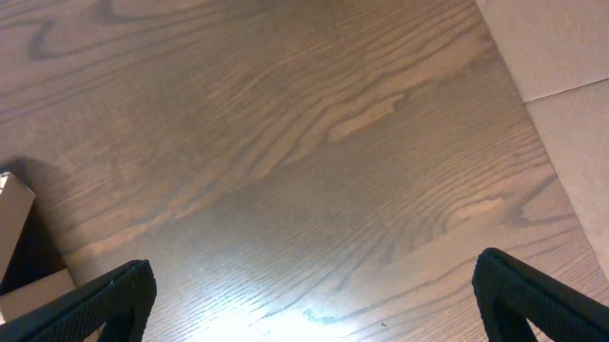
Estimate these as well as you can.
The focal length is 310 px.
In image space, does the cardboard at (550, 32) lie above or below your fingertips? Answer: above
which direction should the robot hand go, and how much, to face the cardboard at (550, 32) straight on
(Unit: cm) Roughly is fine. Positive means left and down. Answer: (-30, -7)
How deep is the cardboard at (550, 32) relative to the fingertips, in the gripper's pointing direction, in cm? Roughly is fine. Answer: 33
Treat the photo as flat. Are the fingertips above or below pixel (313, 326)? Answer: above
